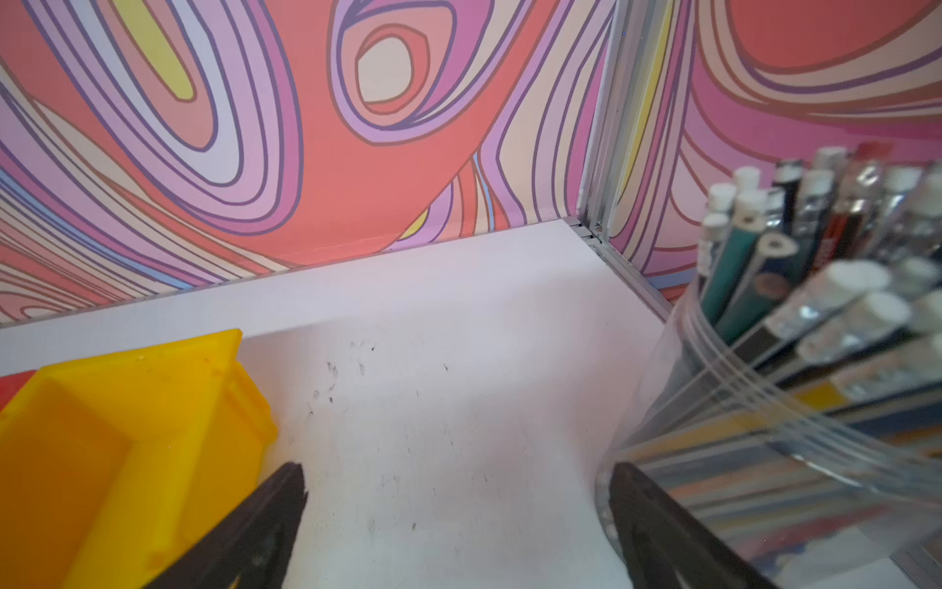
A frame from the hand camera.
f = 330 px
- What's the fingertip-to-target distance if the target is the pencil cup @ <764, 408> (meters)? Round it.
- ~0.09 meters
